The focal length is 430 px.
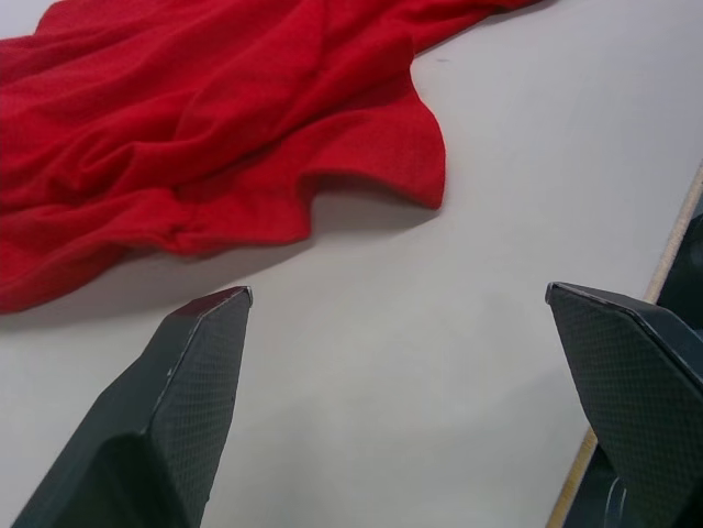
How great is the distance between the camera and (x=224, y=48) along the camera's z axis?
20.4cm

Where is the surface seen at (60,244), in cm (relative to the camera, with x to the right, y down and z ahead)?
(-12.0, -0.8, 17.6)

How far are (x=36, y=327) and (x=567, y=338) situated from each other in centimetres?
19.5

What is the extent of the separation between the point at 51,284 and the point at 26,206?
0.04 meters

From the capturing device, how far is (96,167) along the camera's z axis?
0.17 meters

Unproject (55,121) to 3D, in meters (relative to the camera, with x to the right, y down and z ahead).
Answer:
(-0.133, -0.064, 0.192)

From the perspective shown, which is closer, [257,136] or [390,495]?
[390,495]

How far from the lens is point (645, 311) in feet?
0.23

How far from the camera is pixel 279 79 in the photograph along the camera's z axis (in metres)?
0.18

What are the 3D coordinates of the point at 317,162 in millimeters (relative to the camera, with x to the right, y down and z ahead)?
(-13, -39, 168)

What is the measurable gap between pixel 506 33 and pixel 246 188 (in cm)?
15.8

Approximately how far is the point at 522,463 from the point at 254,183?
5.33 inches

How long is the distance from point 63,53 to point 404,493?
0.26 m

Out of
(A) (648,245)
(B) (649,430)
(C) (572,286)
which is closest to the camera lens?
(B) (649,430)

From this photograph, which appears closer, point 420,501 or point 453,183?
point 420,501

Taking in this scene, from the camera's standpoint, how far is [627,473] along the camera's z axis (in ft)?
0.23

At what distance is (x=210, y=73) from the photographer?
0.667 feet

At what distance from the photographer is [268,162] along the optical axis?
179 mm

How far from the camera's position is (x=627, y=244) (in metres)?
0.14

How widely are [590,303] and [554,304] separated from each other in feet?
0.05

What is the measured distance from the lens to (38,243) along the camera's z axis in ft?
0.58

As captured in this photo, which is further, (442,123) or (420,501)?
(442,123)

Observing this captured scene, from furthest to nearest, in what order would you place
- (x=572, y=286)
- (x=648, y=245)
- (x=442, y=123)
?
(x=442, y=123), (x=648, y=245), (x=572, y=286)
